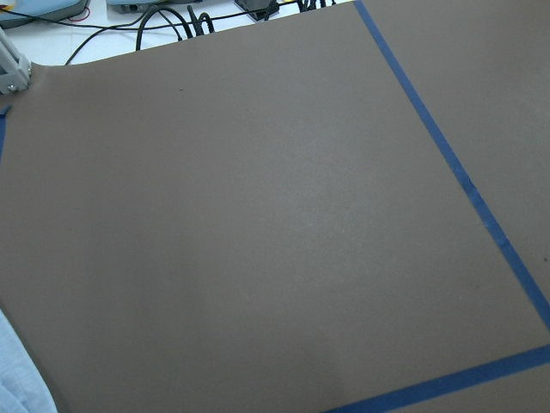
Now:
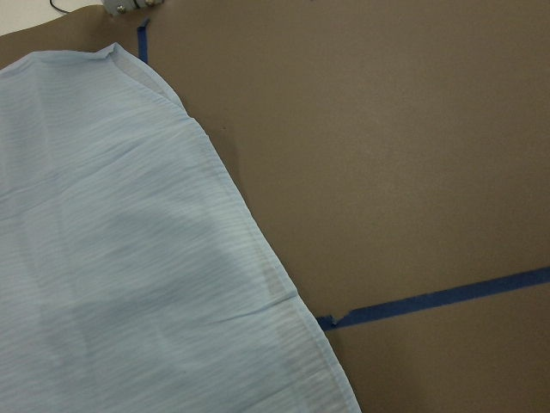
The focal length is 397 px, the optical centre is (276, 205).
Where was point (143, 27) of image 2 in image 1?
[3, 115]
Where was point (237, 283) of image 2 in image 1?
out of view
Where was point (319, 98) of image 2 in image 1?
[174, 196]
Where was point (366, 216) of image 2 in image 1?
[205, 335]
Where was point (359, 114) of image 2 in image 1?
[213, 215]
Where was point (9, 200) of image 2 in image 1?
out of view
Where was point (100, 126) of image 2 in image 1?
out of view
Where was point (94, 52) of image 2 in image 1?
out of view
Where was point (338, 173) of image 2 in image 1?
[182, 283]
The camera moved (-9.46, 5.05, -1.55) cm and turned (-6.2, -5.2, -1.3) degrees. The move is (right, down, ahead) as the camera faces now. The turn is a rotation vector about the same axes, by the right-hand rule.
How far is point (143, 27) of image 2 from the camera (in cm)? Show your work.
Same point in image 1: (3, 115)
Lens distortion: small
With the camera's turn undone = (3, 115) rotated by (6.2, 5.2, 1.3) degrees = (48, 69)
Parallax in x = 48 − 143 = -95 px
Pixels from centre = 48 − 276 = -228 px
Depth = (focal length × move right − pixels from centre × move ahead) ÷ parallax = (397 × (-9.46) − (-228) × (-1.55)) ÷ (-95) = (-3755.62 − 353.4) ÷ (-95) = -4109.02 ÷ (-95) = 43.3 cm
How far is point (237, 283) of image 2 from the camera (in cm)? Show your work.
Same point in image 1: out of view, so can't triangulate
Depth by eye ≈ 29.5 cm
